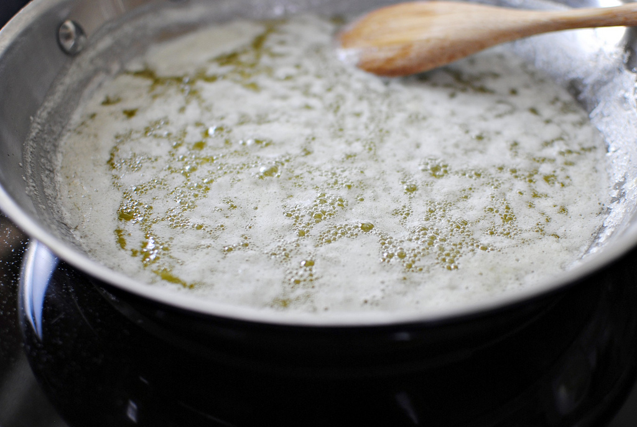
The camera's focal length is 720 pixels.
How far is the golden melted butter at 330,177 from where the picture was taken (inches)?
About 11.2 inches.

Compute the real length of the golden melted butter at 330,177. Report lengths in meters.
About 0.215 meters.

